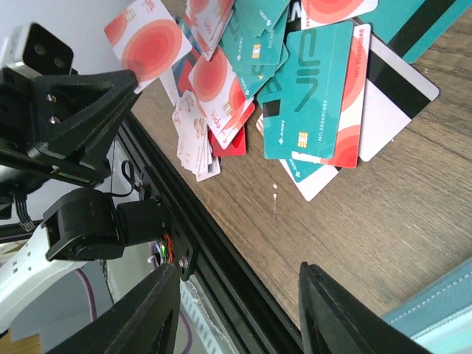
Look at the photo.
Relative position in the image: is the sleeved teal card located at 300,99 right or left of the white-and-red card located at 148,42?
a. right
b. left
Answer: a
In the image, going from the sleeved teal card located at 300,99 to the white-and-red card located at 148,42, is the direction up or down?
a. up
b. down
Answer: a
